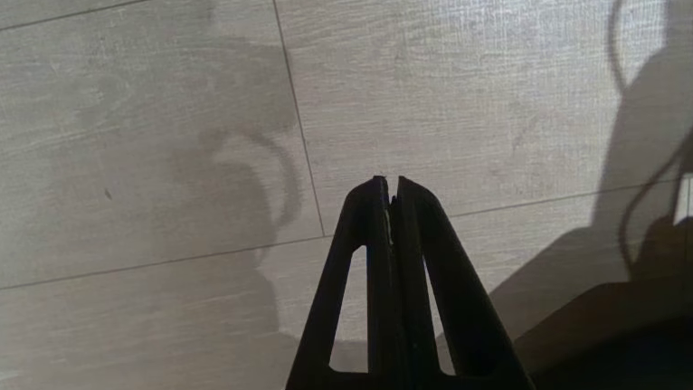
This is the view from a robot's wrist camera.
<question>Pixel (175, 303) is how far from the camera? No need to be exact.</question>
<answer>50 centimeters</answer>
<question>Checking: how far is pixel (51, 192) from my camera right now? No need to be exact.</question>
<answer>46 centimeters</answer>
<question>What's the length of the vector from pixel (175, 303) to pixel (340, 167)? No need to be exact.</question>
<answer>19 centimeters</answer>
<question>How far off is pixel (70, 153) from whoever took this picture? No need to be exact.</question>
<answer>45 centimeters</answer>
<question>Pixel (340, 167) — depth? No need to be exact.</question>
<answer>45 centimeters</answer>
